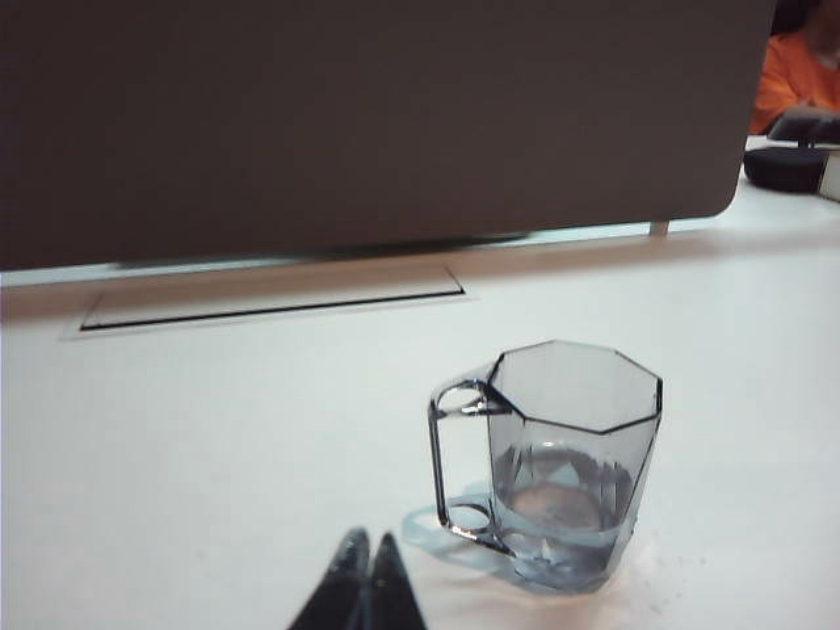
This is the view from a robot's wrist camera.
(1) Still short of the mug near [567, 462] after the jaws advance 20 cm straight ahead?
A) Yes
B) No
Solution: B)
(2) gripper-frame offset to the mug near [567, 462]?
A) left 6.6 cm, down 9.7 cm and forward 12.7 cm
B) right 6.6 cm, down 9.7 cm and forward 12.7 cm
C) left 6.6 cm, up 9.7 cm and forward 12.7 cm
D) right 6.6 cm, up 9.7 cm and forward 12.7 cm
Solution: B)
